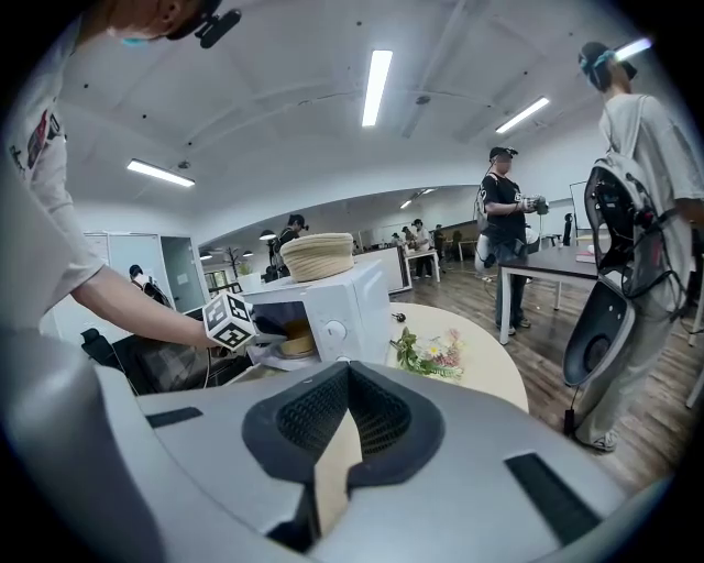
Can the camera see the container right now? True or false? True
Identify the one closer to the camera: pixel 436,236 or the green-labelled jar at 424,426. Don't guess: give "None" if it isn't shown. None
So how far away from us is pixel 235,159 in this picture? Around 2.87 meters.
